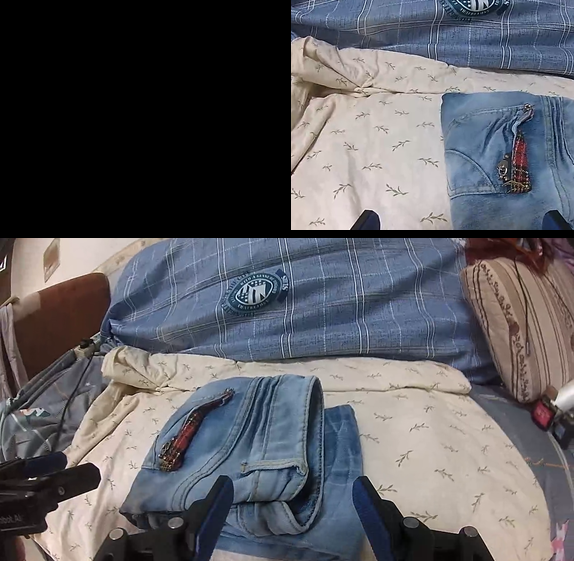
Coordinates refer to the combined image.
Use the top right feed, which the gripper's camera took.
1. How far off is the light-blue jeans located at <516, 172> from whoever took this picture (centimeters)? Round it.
18 centimeters.
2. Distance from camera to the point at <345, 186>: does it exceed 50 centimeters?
No.
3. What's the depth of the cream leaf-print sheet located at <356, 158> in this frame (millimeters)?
271 millimeters.
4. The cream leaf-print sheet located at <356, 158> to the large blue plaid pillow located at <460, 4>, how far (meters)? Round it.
0.36 meters.
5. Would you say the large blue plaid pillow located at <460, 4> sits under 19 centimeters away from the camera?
No.
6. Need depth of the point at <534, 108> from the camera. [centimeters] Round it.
24 centimeters.
